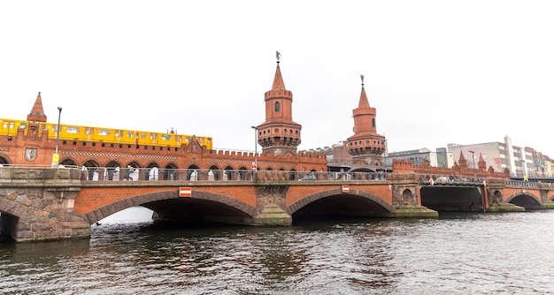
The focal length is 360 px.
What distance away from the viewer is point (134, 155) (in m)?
44.2

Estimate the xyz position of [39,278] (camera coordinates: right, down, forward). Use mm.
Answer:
(-9256, 5119, 13922)

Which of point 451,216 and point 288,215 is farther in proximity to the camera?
point 451,216

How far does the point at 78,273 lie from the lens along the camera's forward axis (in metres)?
14.9

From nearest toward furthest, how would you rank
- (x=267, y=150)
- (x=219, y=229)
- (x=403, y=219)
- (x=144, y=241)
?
(x=144, y=241) < (x=219, y=229) < (x=403, y=219) < (x=267, y=150)

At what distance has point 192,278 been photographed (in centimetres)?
1435

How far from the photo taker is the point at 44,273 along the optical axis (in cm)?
1475

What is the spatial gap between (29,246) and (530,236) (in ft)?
111

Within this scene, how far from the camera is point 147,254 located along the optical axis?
1944 cm

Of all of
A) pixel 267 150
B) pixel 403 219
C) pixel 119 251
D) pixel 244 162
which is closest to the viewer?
pixel 119 251

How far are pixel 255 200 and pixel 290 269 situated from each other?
16942mm

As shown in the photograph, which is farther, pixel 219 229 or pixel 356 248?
pixel 219 229

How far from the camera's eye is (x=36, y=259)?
674 inches

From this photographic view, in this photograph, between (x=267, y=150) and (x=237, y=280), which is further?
(x=267, y=150)

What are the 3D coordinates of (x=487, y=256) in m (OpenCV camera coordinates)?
(11.19, 5.82, 19.03)

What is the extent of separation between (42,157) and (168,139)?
48.5 feet

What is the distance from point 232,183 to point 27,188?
14.4m

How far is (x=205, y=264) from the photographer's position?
55.6ft

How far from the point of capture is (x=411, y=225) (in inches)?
1339

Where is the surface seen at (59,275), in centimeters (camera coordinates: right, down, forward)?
(-881, 519, 1450)

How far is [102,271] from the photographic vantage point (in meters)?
15.3

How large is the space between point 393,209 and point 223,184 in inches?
941

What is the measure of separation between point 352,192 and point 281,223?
1068 centimetres
